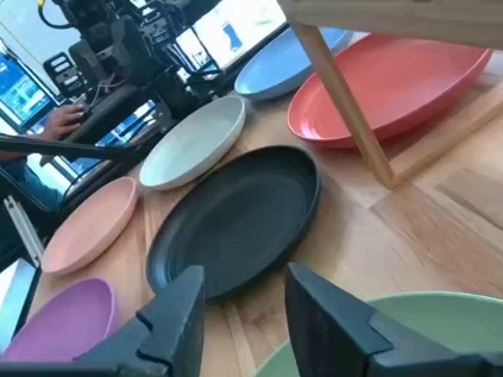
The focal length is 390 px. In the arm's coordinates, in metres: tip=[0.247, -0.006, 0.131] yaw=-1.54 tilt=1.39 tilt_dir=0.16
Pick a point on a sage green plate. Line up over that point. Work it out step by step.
Sage green plate: at (477, 322)
Going straight down, the gripper lands: below the picture
Offset right in the picture ≈ 0.057 m
Offset up in the picture ≈ 0.043 m
Picture right, in the arm's axes = (cos(yaw), sin(yaw)) = (cos(-1.54), sin(-1.54)) = (0.031, -1.000)
Picture up, in the arm's axes = (-sin(yaw), cos(yaw)) = (1.000, 0.031)
Move = offset right × picture right + offset up × picture up = 0.057 × (0.031, -1.000) + 0.043 × (1.000, 0.031) = (0.045, -0.056) m
New position = tip + move = (0.247, -0.006) + (0.045, -0.056) = (0.292, -0.062) m
Length of the move = √(0.045² + (-0.056)²) = 0.072 m
Already lined up (within 0.02 m)? 0.072 ≥ 0.02, so no
